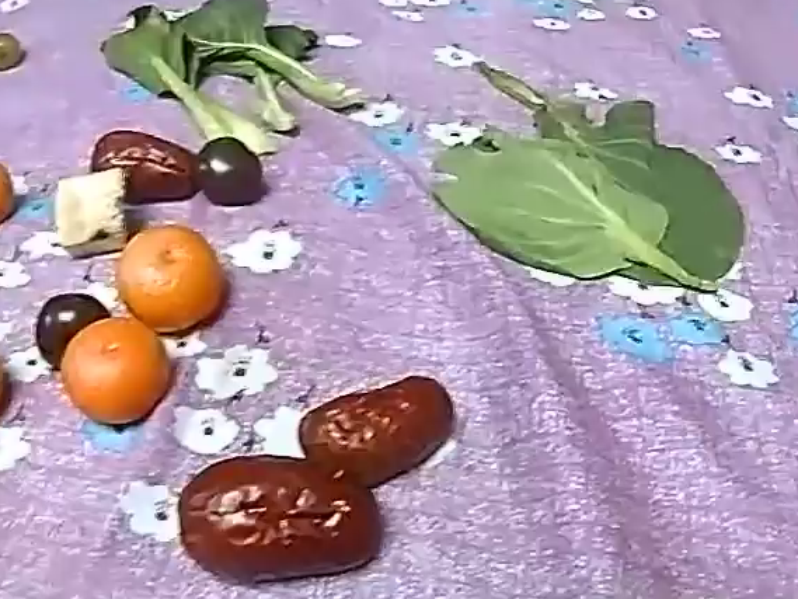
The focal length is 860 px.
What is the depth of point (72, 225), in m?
0.29
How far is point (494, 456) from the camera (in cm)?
22.8
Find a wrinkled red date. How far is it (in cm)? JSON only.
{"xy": [160, 173], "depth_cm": 30.9}
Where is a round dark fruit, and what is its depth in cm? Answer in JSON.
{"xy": [230, 173], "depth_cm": 30.0}
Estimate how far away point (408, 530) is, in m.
0.22
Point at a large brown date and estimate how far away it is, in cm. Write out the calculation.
Location: (254, 515)
Edges: (178, 519), (379, 519)
Size in pixels = 379 - 178 = 201 px
Actual size ≈ 4.8 cm
Distance = focal length * actual size / size in pixels = 860 * 4.8 / 201 = 20.5 cm
